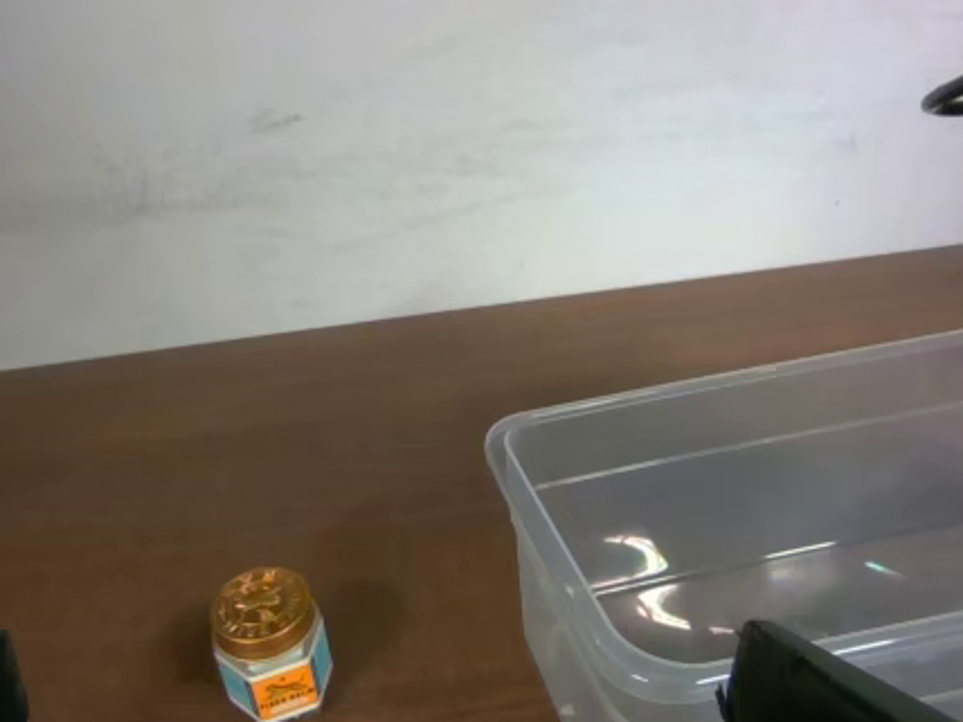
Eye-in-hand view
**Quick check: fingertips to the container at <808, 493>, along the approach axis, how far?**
Estimated 20.3 cm.

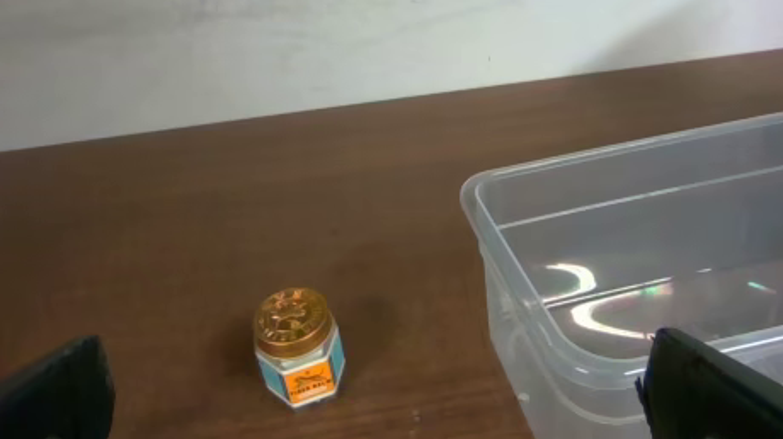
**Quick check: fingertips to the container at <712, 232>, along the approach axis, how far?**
Estimated 20.3 cm.

